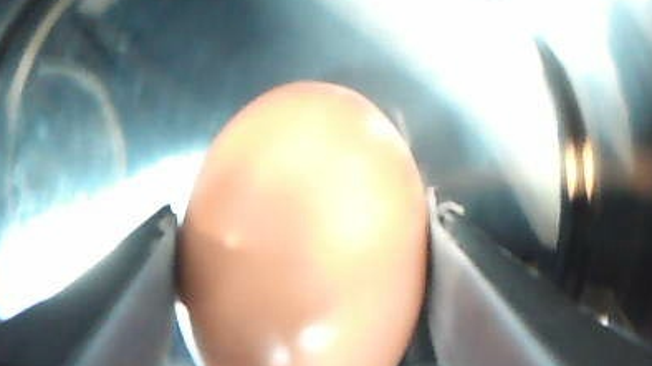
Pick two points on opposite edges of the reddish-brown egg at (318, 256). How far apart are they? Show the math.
Actual size ~ 3.9 cm
Edge pixels: (181, 256), (426, 256)
Size in pixels = 426 - 181 = 245 px
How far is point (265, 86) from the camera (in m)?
0.17
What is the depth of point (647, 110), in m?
0.14
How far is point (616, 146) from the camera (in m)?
0.15
